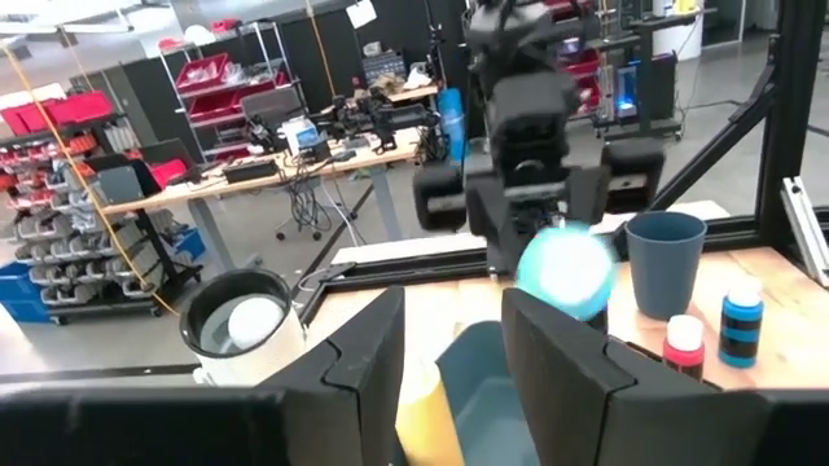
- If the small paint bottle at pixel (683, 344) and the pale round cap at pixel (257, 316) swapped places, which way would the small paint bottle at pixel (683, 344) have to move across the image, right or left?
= left
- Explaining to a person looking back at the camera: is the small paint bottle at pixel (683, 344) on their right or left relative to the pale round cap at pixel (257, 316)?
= left
